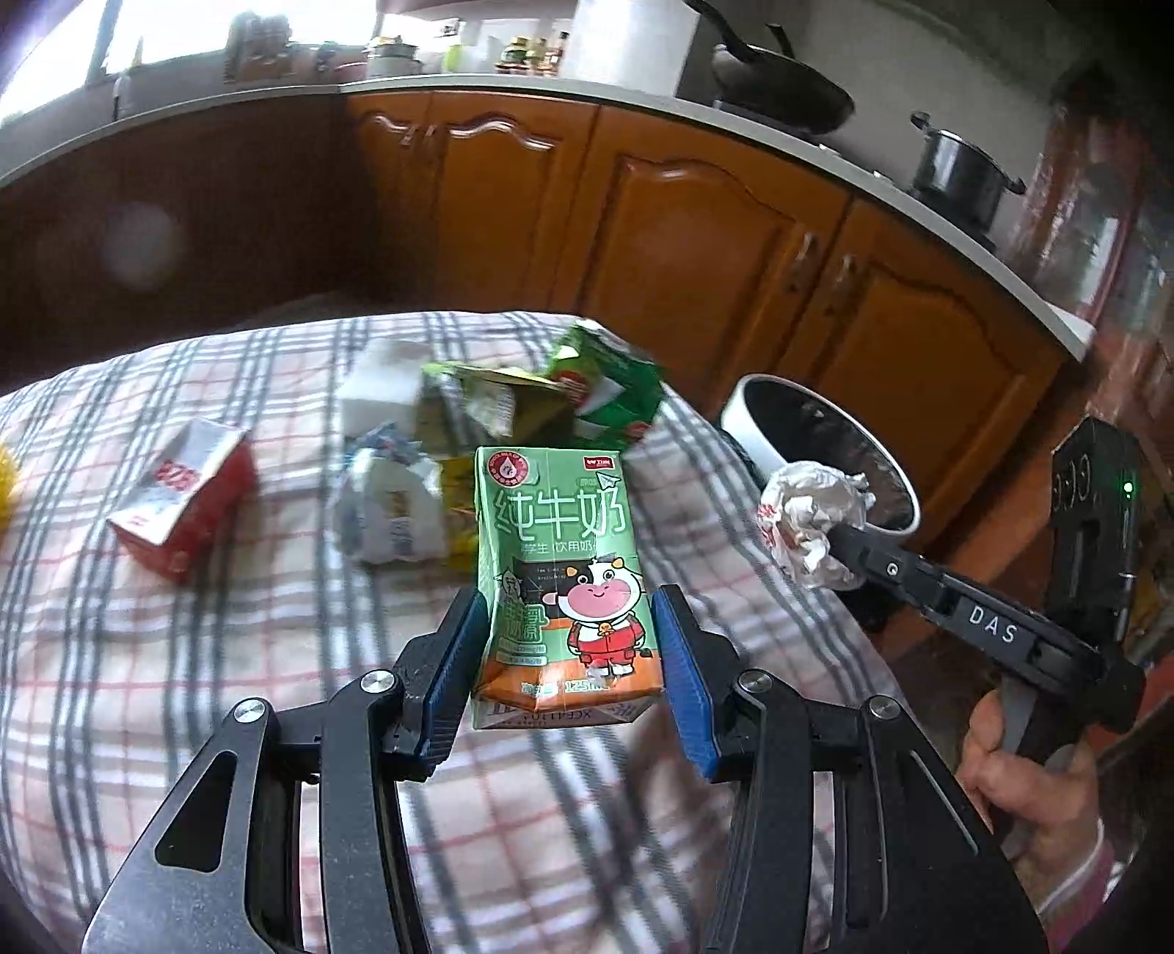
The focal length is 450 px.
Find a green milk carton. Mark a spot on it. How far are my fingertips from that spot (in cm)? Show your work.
Where the fingertips would meet: pixel (564, 600), depth ≈ 13.1 cm
Green milk carton: pixel (562, 558), depth ≈ 12.4 cm
Ahead = object depth - fingertip depth = 12.4 - 13.1 = -0.7 cm
Right of the fingertips ≈ 0.0 cm
Down from the fingertips ≈ -1.4 cm
Straight-line distance = sqrt(ahead^2 + right^2 + down^2) = sqrt((-0.7)^2 + 0.0^2 + (-1.4)^2) = 1.6 cm
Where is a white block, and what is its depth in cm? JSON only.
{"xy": [382, 382], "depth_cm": 25.0}
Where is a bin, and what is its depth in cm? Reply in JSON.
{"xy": [822, 441], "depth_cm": 42.5}
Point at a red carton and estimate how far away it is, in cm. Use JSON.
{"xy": [180, 500], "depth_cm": 15.8}
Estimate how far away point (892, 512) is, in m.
0.346
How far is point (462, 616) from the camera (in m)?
0.097
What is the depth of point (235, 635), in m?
0.152
